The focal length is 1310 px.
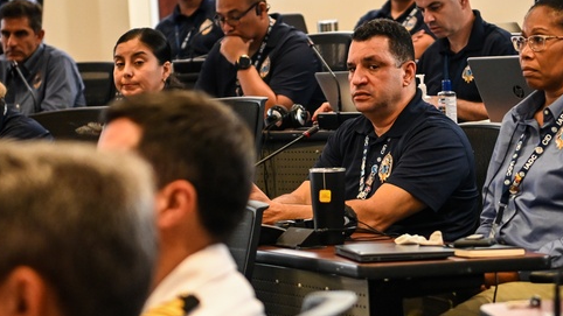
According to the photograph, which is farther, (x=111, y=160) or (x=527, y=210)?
(x=527, y=210)

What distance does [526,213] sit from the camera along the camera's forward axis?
3.45m

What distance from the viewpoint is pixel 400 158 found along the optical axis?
3.80 metres

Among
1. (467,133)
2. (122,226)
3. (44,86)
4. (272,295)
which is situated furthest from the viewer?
(44,86)

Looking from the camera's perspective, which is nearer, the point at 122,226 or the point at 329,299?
the point at 122,226

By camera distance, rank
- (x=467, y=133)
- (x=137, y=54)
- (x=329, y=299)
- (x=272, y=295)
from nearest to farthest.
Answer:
1. (x=329, y=299)
2. (x=272, y=295)
3. (x=467, y=133)
4. (x=137, y=54)

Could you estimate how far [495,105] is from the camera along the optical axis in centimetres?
474

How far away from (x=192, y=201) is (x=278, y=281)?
65.5 inches

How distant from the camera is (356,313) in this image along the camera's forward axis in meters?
2.96

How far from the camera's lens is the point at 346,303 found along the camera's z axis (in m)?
1.67

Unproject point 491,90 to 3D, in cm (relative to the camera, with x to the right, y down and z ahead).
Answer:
(76, -25, 472)

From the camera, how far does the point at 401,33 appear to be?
3.99 meters

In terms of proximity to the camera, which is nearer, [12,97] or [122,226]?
[122,226]

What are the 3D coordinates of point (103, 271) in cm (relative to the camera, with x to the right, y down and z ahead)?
(-16, 10, 121)

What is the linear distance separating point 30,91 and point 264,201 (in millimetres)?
2582

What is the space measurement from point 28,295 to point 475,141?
9.60 feet

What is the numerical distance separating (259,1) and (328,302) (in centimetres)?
430

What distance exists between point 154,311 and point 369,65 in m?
2.42

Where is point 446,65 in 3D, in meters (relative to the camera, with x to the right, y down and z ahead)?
(0.70, -0.39, 5.57)

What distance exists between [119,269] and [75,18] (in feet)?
27.8

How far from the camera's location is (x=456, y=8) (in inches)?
217

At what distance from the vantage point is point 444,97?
466 cm

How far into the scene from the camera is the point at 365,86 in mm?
3894
